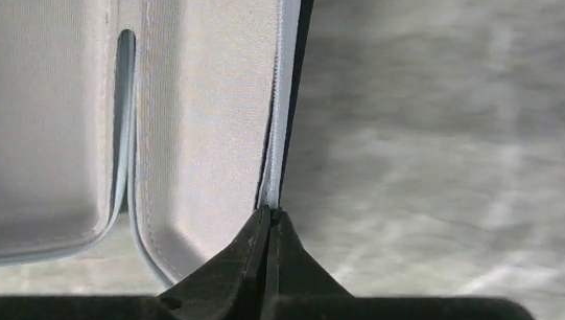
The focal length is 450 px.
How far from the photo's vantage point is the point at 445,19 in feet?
0.514

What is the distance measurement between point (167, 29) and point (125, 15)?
0.059ft

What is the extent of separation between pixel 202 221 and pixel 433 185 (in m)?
0.107

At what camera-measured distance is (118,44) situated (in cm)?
18.6

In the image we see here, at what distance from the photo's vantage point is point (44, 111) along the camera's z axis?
0.199 metres

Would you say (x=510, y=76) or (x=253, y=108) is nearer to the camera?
(x=510, y=76)

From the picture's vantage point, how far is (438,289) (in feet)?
0.688

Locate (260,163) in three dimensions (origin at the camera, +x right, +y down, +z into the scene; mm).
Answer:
(-9, 2, 195)

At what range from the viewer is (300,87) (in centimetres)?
18.0

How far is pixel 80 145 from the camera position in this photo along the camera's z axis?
209mm

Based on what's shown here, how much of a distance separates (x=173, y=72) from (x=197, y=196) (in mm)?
58

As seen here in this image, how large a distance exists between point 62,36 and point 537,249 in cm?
21.8

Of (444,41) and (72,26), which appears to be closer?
(444,41)

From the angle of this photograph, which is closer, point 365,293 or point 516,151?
point 516,151

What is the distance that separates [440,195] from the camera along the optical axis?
18.8 cm

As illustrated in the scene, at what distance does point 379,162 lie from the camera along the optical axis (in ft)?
0.614

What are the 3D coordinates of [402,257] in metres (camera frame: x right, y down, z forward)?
(0.055, 0.045, 0.207)
